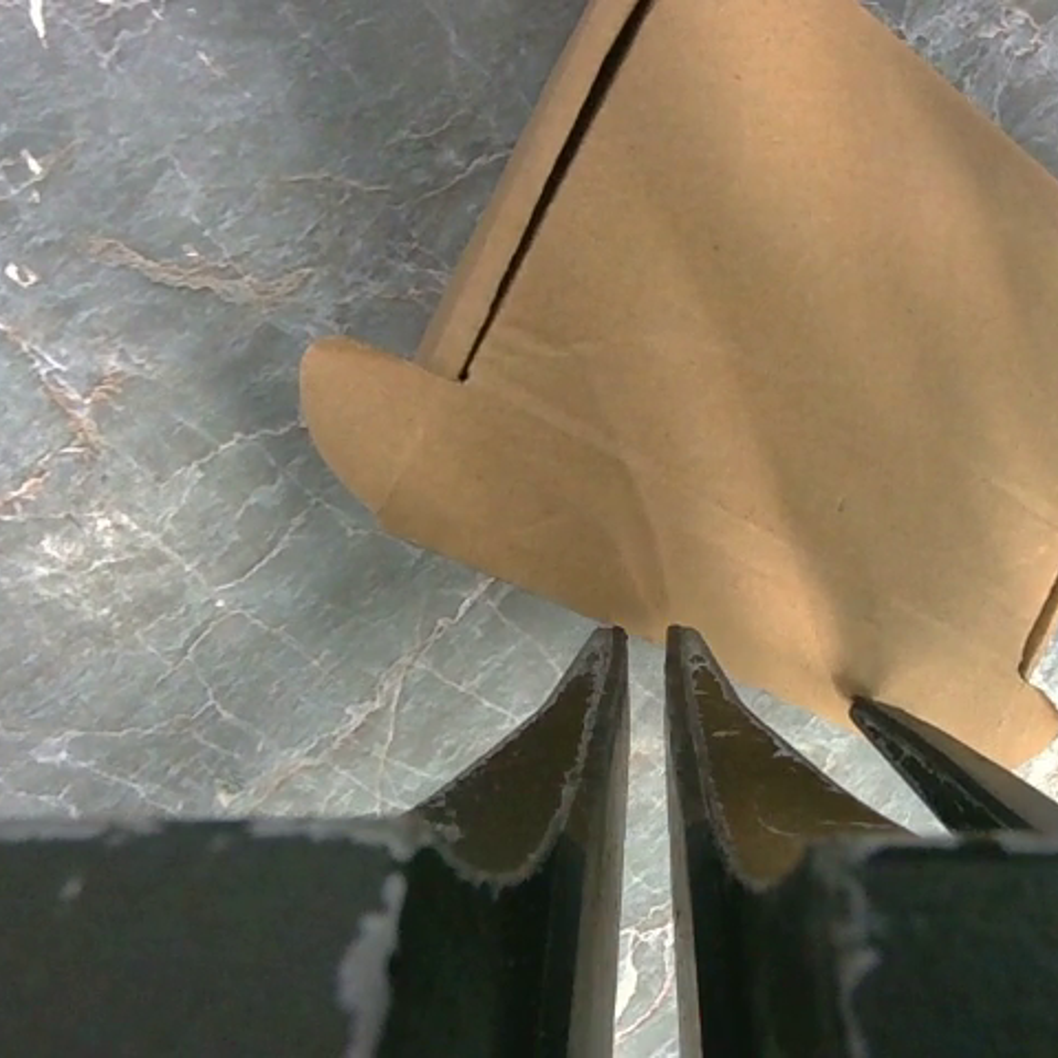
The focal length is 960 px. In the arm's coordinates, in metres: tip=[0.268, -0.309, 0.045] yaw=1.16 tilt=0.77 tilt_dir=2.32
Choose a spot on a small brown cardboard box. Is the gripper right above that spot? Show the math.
Small brown cardboard box: pixel (761, 419)
Going straight down, the gripper lands at: (578, 596)
Gap right in the picture: about 0.021 m
Gap up in the picture: about 0.035 m
Picture right, in the arm's axes = (cos(yaw), sin(yaw)) = (cos(1.16), sin(1.16)) = (0.399, 0.917)
Picture up, in the arm's axes = (-sin(yaw), cos(yaw)) = (-0.917, 0.399)
Move = gap right * picture right + gap up * picture up = 0.021 * (0.399, 0.917) + 0.035 * (-0.917, 0.399) = (-0.024, 0.033) m
Goal = tip + move = (0.268, -0.309) + (-0.024, 0.033) = (0.244, -0.276) m
Distance to move = sqrt((-0.024)^2 + 0.033^2) = 0.041 m
Lined up (within 0.02 m)? 0.041 >= 0.02, so no
